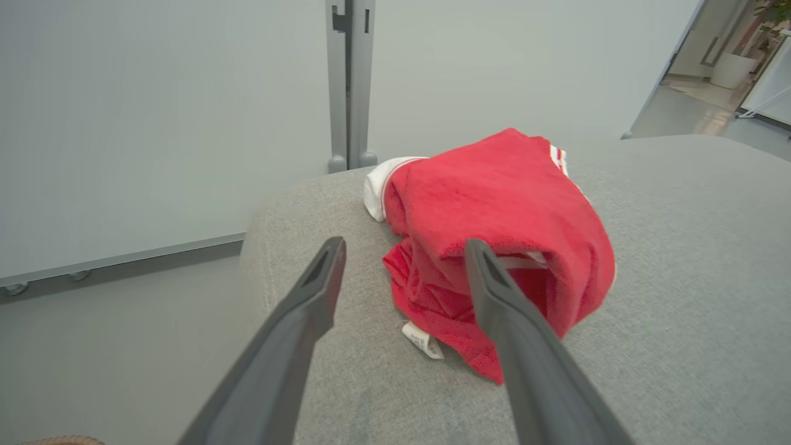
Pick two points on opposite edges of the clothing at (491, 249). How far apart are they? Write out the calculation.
True size ≈ 13.7 cm
Endpoints: (394, 300), (587, 200)
Size in pixels = √((587 − 394)² + (300 − 200)²) = 217 px
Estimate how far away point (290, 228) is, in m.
0.298
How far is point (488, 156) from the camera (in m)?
0.208
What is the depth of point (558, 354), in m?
0.065
